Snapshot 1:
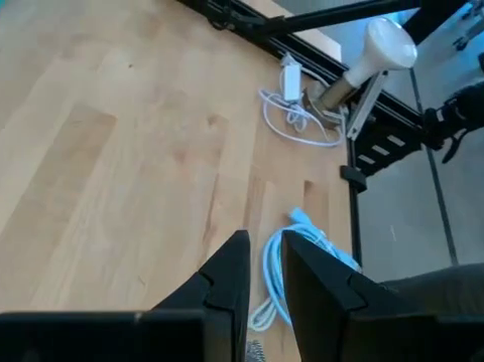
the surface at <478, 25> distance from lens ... 371 centimeters
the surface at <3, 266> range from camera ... 26 centimeters
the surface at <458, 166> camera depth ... 276 centimeters
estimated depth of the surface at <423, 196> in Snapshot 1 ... 230 centimeters
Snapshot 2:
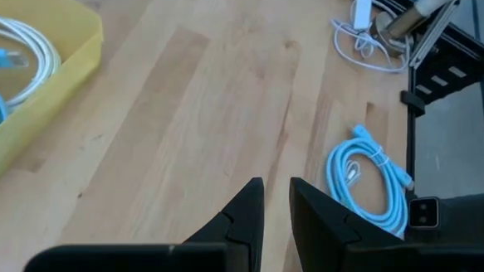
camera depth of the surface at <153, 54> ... 34 centimeters
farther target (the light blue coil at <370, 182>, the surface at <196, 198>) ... the light blue coil at <370, 182>
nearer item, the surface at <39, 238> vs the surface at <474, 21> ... the surface at <39, 238>
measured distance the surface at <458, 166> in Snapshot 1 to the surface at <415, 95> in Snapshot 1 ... 72 centimeters
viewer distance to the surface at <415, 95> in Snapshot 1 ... 292 centimeters
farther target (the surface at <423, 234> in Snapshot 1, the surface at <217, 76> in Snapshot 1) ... the surface at <423, 234> in Snapshot 1
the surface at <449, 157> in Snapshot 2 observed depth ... 178 centimeters
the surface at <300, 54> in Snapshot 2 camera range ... 44 centimeters
